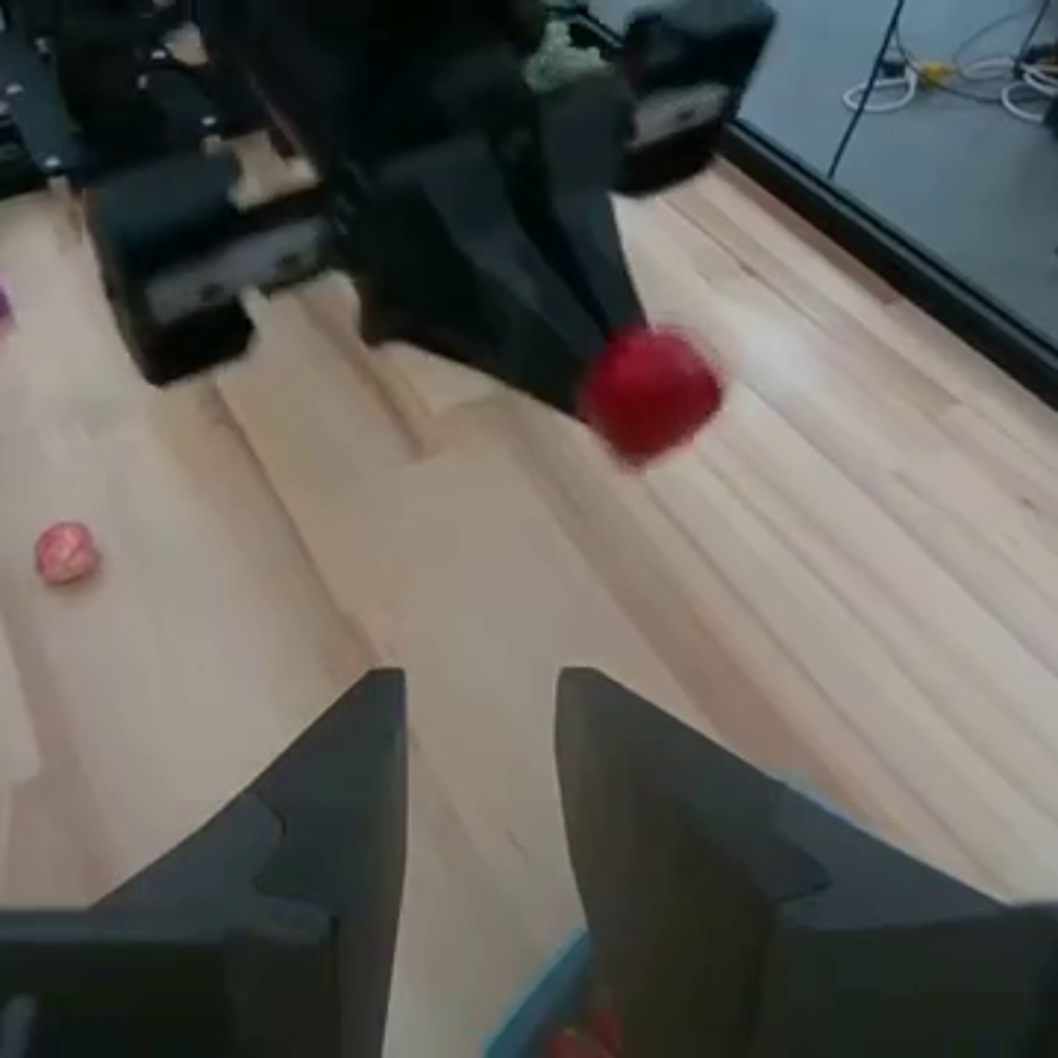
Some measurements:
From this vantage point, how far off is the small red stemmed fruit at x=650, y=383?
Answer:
21.2 cm.
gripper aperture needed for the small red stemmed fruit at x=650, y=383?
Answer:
2.8 cm.
